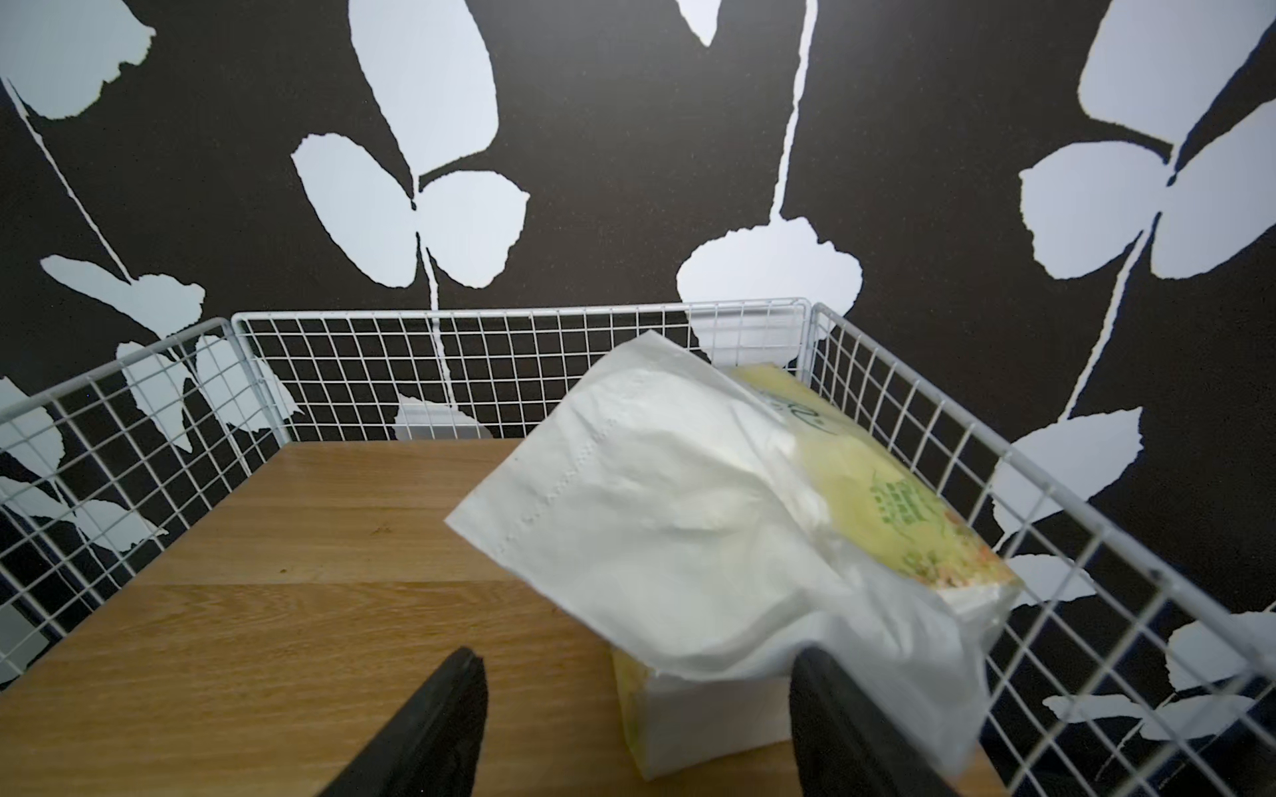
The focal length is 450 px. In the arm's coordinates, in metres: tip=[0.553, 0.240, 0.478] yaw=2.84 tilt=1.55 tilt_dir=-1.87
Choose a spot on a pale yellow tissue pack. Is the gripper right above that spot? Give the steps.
Pale yellow tissue pack: at (864, 483)
Spot straight below the gripper: (639, 769)
Error right in the image: about 0.061 m
Error up in the image: about 0.036 m
Image right, in the arm's axes = (cos(yaw), sin(yaw)) = (cos(2.84), sin(2.84)) = (-0.955, 0.297)
Image up, in the arm's axes = (-sin(yaw), cos(yaw)) = (-0.297, -0.955)
Move = error right * image right + error up * image up = 0.061 * (-0.955, 0.297) + 0.036 * (-0.297, -0.955) = (-0.069, -0.016) m
Goal = tip + move = (0.553, 0.240) + (-0.069, -0.016) = (0.484, 0.224) m
Distance to move = sqrt((-0.069)^2 + (-0.016)^2) = 0.071 m
Lined up (within 0.02 m)? 0.071 >= 0.02, so no
